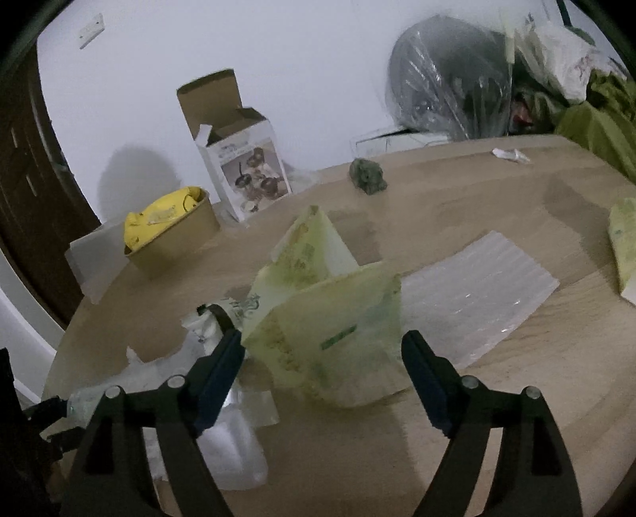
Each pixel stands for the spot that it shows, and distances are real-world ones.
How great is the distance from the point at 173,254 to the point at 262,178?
0.17m

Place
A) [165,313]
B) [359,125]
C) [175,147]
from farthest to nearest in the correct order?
[359,125] > [175,147] > [165,313]

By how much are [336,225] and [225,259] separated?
139mm

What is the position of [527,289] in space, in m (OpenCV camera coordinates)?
(0.155, 0.018, 0.134)

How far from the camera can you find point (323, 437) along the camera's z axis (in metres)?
0.12

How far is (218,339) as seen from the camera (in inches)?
6.31

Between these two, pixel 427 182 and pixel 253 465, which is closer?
pixel 253 465

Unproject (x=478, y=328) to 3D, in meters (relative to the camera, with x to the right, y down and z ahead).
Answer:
(0.102, 0.041, 0.131)

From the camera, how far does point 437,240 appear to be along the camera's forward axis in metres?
0.20

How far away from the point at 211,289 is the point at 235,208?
129 mm

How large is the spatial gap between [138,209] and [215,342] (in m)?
0.61

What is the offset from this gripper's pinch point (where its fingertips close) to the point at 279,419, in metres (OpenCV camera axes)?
(-0.028, 0.060, 0.001)

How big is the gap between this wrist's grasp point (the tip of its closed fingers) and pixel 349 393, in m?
0.04

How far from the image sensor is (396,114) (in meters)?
0.56

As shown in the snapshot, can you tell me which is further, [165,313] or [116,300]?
[116,300]

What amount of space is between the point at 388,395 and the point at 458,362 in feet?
0.15

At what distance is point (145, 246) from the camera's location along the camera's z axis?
27.3 centimetres

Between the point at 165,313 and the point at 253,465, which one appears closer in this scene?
the point at 253,465

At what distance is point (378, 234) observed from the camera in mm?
234

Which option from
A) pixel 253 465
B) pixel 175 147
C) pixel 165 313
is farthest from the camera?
pixel 175 147

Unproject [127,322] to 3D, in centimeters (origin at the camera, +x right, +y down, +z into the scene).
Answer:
(-26.4, 7.8, 24.8)

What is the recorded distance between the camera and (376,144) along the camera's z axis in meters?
0.60

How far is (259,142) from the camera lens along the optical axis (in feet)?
0.93

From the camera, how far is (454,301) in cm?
15.3

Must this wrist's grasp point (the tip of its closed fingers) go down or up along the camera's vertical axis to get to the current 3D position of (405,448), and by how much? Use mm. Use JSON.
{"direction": "down", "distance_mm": 62}

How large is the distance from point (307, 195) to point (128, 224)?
29.0cm

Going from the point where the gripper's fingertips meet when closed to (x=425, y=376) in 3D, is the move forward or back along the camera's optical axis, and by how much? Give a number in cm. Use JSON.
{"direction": "back", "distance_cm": 5.0}
